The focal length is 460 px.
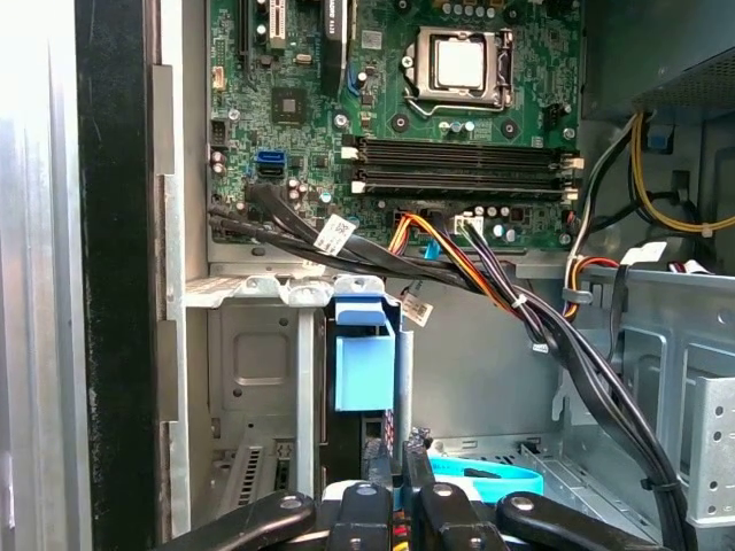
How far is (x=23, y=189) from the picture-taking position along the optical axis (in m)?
0.282

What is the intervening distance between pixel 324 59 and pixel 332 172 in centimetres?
7.9

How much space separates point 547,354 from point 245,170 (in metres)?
0.254

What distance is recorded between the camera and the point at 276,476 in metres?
0.260

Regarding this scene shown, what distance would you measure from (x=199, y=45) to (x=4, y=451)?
0.287 meters

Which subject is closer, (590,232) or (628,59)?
(628,59)

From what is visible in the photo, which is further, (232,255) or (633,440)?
(232,255)

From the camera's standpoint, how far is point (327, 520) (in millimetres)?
106

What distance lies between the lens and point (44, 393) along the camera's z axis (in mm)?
294

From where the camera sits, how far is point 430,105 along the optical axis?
298 mm

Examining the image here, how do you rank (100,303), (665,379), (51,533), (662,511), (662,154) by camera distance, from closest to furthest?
(100,303)
(662,511)
(665,379)
(51,533)
(662,154)

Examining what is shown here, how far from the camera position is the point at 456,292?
13.02 inches

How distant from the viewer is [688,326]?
0.731ft

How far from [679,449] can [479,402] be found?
13.7 cm

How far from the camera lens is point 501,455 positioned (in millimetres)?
331

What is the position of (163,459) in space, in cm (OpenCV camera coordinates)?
(-6.4, 5.6, 14.0)

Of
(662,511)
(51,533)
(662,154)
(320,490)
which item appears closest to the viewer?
(320,490)

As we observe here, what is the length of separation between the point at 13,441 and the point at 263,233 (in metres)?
0.227

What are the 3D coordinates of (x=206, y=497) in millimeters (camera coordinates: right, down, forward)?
(-87, 117, 243)

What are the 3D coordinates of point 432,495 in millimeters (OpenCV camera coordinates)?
(15, 51, 107)

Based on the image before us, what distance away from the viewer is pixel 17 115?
278 millimetres

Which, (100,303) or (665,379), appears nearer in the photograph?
(100,303)

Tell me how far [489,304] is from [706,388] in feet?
0.552
